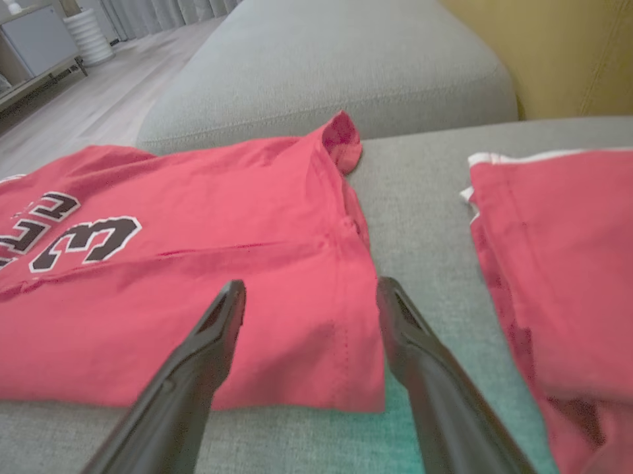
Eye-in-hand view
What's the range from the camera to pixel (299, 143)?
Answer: Approximately 26.7 cm
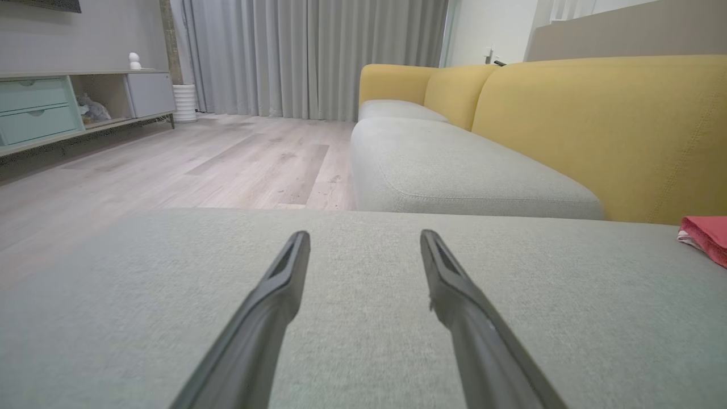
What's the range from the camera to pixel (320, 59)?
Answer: Approximately 326.3 cm
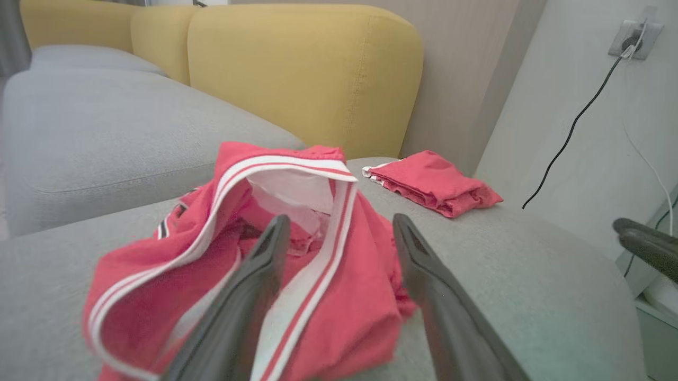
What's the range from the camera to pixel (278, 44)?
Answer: Approximately 75.6 cm
